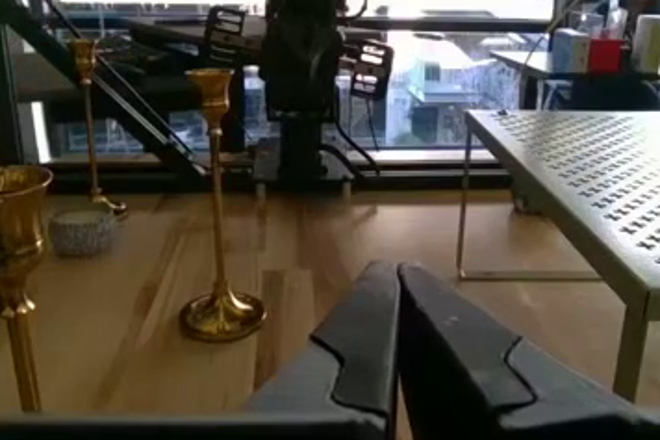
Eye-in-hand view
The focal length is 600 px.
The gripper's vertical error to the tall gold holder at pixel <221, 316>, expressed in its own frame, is 20.2 cm down.
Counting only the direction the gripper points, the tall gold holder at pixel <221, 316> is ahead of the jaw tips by 29.7 cm.
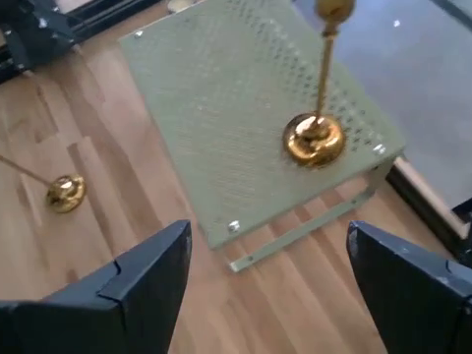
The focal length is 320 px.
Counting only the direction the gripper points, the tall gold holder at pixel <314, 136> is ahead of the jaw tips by 22.7 cm.
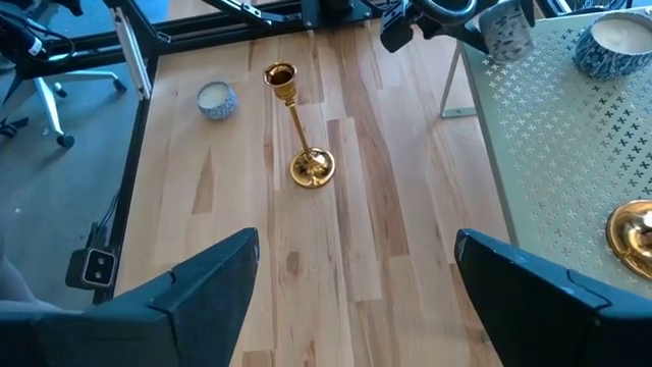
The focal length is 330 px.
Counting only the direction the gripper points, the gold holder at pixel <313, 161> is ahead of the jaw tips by 37.2 cm.
